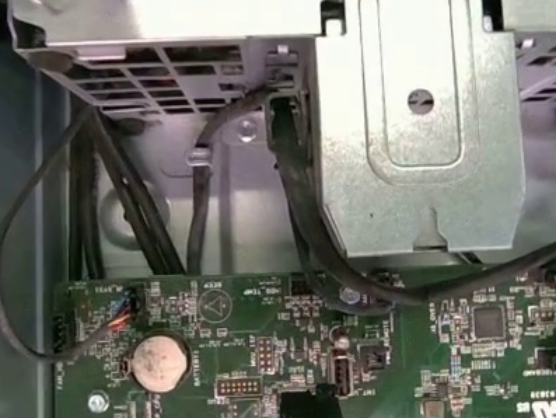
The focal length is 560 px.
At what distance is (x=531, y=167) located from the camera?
0.226 meters

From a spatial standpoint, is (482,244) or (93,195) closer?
(482,244)

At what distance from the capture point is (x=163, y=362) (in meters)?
0.202

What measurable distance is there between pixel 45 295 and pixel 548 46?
0.183 meters

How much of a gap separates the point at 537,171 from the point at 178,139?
147mm

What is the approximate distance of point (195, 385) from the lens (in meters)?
0.208

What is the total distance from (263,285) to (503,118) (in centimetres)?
11.1

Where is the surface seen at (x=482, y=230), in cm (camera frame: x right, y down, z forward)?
(4.8, 0.5, 12.9)

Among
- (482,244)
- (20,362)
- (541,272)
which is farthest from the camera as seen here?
(541,272)

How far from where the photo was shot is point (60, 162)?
8.72 inches

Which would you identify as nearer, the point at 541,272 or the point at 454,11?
the point at 454,11

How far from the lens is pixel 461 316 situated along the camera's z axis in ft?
0.691

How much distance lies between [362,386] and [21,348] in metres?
0.118

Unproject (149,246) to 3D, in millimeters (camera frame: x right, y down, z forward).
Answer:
(-50, 14, 218)

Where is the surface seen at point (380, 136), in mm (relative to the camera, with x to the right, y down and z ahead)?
(24, -17, 130)

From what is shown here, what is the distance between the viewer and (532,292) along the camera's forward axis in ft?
0.693

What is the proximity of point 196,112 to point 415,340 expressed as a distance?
120 mm

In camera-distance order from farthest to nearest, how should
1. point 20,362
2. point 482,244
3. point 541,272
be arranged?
1. point 541,272
2. point 20,362
3. point 482,244

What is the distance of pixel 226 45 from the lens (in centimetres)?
13.9

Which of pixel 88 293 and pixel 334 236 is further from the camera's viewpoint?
pixel 88 293

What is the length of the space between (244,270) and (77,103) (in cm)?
8.9

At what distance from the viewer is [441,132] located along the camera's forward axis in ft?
0.426

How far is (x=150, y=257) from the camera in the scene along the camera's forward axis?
0.218m
